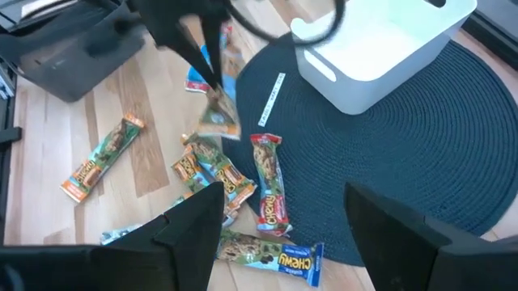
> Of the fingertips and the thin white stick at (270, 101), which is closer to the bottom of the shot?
the fingertips
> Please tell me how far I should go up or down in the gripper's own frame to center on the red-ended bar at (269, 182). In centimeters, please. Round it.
down by 9
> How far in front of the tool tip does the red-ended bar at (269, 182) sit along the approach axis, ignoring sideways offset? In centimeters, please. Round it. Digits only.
18
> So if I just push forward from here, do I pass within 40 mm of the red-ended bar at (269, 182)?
no
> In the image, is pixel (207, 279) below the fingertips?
yes
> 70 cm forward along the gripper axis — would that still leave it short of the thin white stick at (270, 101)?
no
